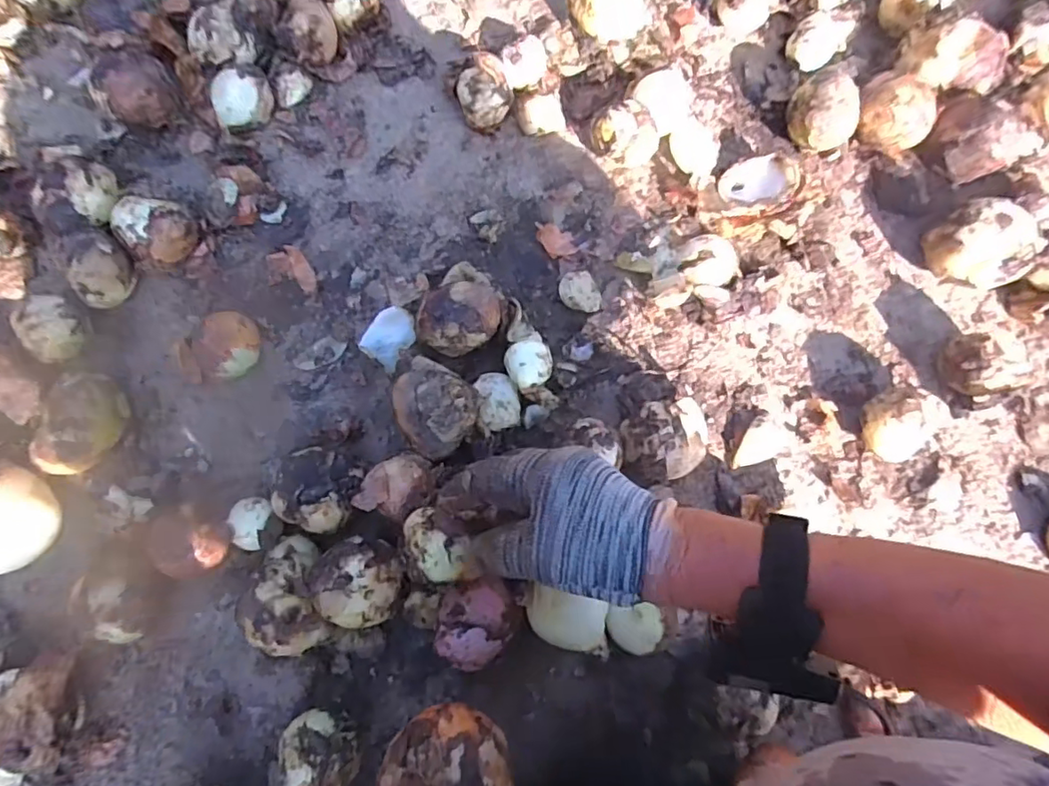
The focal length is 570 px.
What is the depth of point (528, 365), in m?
0.458
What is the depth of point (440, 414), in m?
0.423
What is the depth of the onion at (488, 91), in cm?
52.4
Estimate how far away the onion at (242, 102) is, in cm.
51.5
